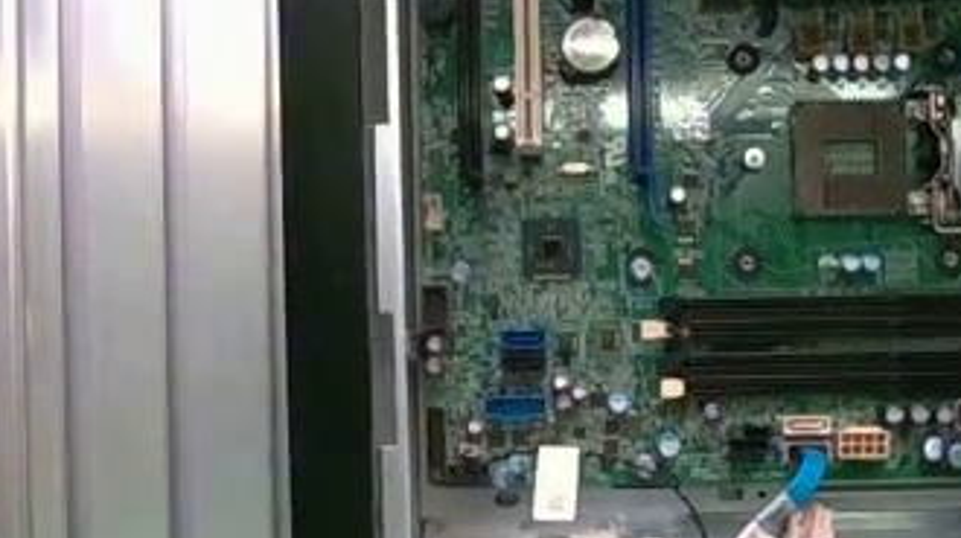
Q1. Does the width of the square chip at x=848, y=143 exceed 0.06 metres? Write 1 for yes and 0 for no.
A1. 0

